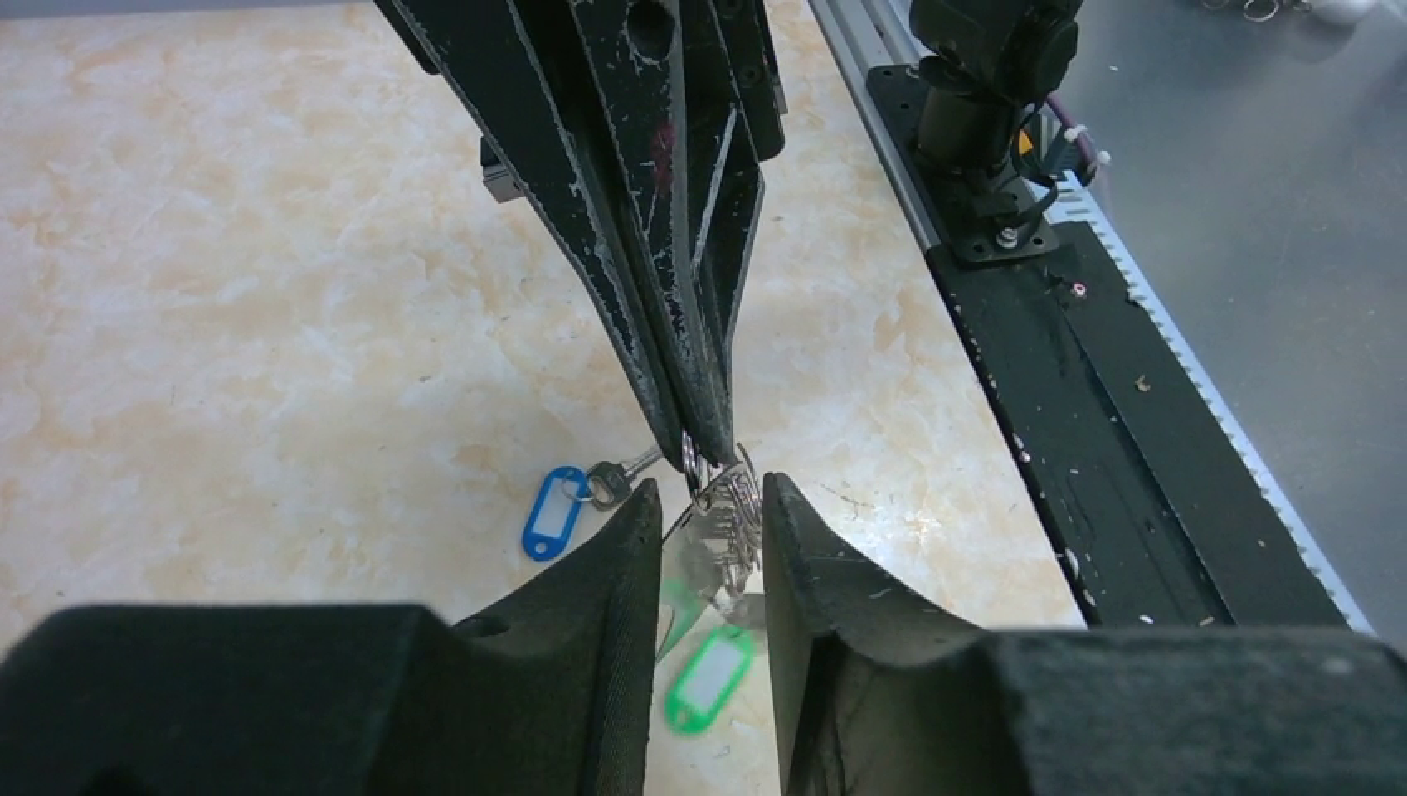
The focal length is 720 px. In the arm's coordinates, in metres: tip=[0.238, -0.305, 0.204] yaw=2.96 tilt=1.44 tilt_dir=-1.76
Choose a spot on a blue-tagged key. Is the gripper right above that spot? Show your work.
Blue-tagged key: at (564, 493)
Where the gripper would land: (714, 491)
Offset right in the image ≈ -0.073 m
Offset up in the image ≈ 0.088 m
Image right, in the arm's axes = (cos(yaw), sin(yaw)) = (cos(2.96), sin(2.96)) = (-0.984, 0.181)
Image up, in the arm's axes = (-sin(yaw), cos(yaw)) = (-0.181, -0.984)
Move = offset right × image right + offset up × image up = -0.073 × (-0.984, 0.181) + 0.088 × (-0.181, -0.984) = (0.056, -0.100) m
New position = tip + move = (0.238, -0.305) + (0.056, -0.100) = (0.294, -0.405) m
Distance to move = √(0.056² + (-0.100)²) = 0.115 m
Lined up (within 0.02 m)? 0.115 ≥ 0.02, so no
